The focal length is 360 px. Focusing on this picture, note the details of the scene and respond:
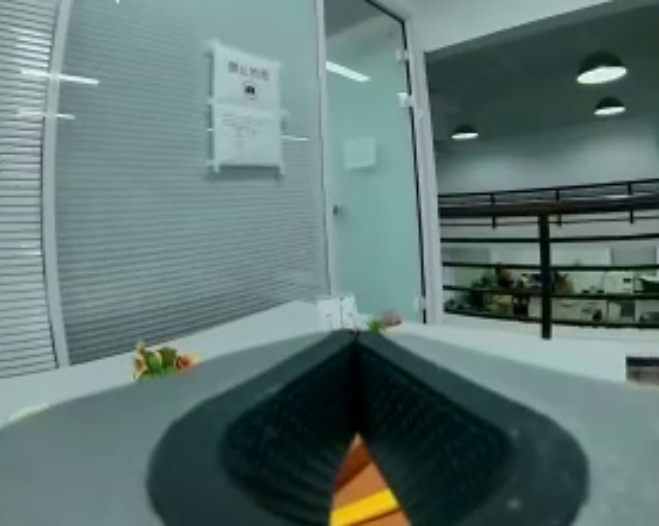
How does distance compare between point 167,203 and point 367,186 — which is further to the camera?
point 367,186

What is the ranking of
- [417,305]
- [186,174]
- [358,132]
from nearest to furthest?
[186,174]
[358,132]
[417,305]

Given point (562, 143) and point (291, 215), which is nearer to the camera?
point (291, 215)

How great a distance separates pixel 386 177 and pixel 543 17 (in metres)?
1.35

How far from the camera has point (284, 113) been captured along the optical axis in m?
1.34

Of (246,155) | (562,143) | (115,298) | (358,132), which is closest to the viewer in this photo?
(115,298)

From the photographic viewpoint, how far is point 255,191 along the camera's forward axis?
4.307 ft

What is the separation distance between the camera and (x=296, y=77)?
1367 mm

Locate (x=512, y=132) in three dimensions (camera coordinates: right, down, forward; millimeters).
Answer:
(2461, -1640, 4202)

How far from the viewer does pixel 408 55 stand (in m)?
2.01

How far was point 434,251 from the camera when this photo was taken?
7.476 feet

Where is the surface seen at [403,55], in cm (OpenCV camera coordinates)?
(48.0, -131.6, 201.2)

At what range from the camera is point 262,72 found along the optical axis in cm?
124.1

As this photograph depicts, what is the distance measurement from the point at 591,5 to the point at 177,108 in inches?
85.13

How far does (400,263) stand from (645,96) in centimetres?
377.7

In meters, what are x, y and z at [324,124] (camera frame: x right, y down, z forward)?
(-0.025, -0.596, 1.481)

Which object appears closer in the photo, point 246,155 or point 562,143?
point 246,155

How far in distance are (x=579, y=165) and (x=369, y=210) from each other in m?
3.50

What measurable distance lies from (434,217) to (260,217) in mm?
1307

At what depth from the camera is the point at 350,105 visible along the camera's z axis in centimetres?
170.7

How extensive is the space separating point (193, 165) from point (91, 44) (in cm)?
49.9

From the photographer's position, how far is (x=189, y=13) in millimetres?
995

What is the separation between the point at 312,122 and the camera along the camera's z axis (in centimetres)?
147.0
